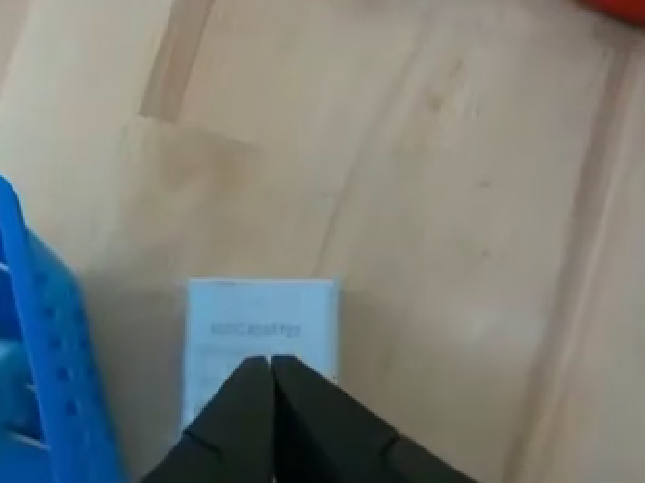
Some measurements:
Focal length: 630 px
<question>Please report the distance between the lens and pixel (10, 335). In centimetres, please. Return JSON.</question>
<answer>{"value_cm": 15.7}</answer>
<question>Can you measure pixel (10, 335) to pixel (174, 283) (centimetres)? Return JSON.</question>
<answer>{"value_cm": 4.7}</answer>
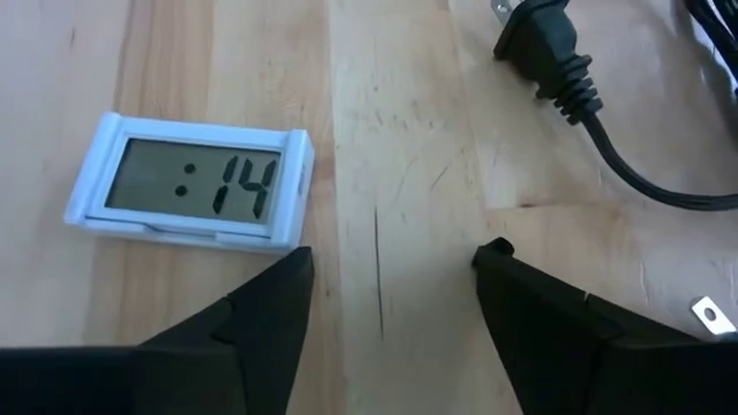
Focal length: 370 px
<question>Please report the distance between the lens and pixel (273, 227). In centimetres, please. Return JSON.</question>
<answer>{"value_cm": 10.4}</answer>
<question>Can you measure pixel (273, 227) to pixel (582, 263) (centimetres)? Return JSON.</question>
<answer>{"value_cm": 9.2}</answer>
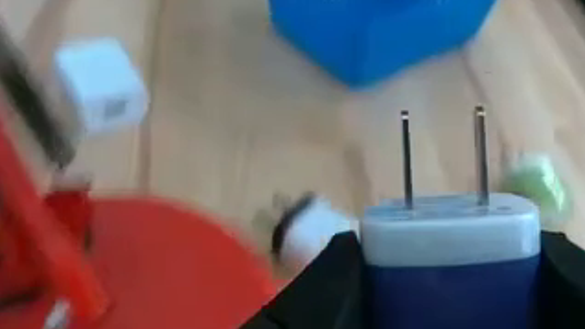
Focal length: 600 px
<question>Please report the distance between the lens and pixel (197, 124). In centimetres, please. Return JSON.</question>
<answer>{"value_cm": 36.7}</answer>
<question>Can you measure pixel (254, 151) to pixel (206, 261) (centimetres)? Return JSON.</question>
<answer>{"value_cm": 9.9}</answer>
